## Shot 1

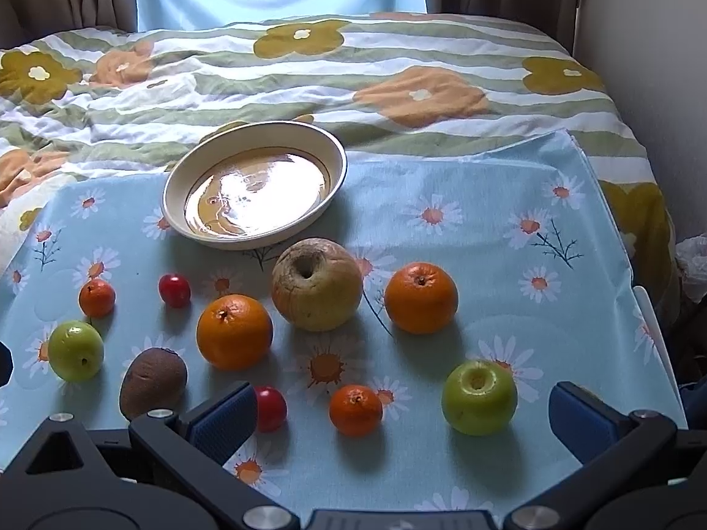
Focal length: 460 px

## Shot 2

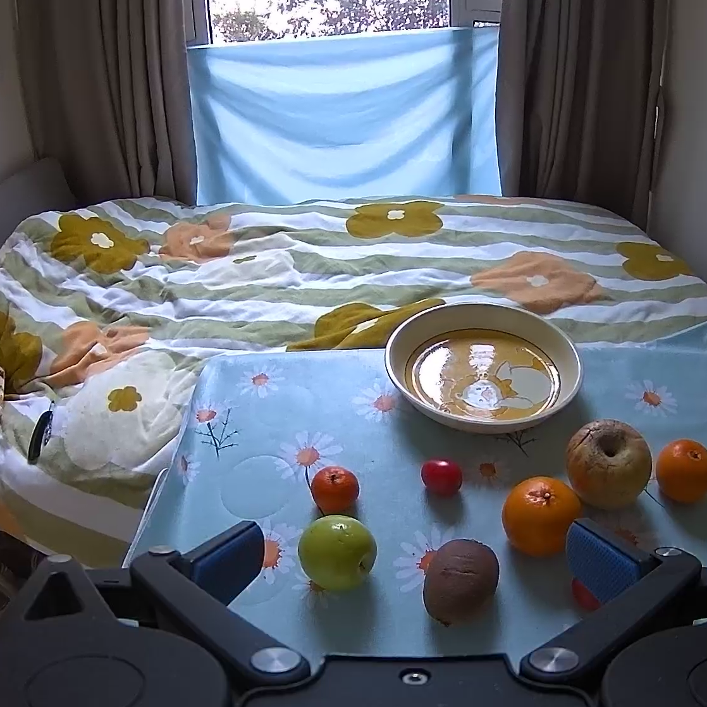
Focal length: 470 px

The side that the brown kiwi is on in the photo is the right.
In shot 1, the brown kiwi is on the left.
